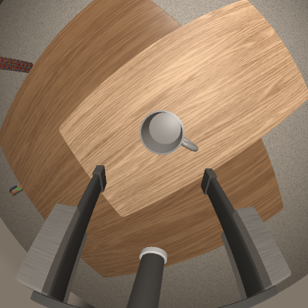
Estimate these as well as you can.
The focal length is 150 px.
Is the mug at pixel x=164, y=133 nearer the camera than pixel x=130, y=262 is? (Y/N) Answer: Y
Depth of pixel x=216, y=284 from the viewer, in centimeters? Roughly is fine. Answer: The camera is separated from pixel x=216, y=284 by 159 cm.
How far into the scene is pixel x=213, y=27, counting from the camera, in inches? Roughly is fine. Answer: Seen from the camera, pixel x=213, y=27 lies at a depth of 10 in.
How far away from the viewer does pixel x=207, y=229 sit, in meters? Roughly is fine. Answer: Along the camera's viewing axis, pixel x=207, y=229 is 0.37 m out.
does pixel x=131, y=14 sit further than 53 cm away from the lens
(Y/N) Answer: N
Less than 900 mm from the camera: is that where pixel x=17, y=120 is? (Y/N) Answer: Y
